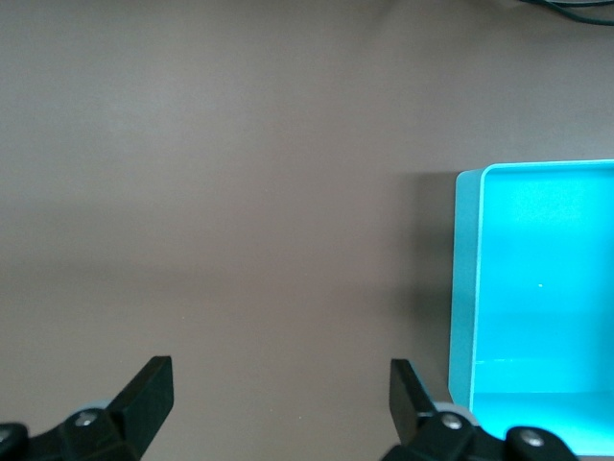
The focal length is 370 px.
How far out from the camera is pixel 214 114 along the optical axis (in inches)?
17.98

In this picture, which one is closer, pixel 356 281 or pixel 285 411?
pixel 356 281

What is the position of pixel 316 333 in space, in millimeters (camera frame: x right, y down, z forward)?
(9, 137, 501)

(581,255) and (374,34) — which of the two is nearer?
(374,34)

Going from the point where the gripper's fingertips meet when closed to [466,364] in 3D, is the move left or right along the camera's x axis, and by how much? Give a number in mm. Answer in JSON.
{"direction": "right", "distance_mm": 189}

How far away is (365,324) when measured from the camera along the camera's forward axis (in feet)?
1.625

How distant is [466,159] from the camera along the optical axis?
0.452 metres

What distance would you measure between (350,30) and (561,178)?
1.021 ft

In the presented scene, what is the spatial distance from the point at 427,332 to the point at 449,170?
214 millimetres

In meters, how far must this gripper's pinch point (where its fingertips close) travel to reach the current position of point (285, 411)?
0.410

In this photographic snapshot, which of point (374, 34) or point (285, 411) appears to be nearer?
point (374, 34)

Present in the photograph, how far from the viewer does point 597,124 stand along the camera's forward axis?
437mm

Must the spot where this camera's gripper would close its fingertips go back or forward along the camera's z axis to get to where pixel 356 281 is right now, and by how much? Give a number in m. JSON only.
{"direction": "forward", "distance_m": 0.322}

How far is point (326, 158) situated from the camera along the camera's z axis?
18.10 inches

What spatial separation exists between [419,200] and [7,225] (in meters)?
0.546

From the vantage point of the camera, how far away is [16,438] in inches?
3.86

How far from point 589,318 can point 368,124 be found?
1.244ft

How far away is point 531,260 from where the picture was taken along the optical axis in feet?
1.534

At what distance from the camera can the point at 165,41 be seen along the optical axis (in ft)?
1.458

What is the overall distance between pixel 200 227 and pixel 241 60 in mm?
212

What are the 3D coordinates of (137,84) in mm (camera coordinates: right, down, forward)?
(-212, -181, 455)

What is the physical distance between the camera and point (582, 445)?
1.337 ft

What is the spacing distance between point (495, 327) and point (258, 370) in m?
0.324

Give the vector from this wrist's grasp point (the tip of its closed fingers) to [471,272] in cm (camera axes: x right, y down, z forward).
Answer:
(18.5, -1.7, 23.3)

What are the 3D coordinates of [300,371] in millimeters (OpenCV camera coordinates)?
(-12, 192, 512)
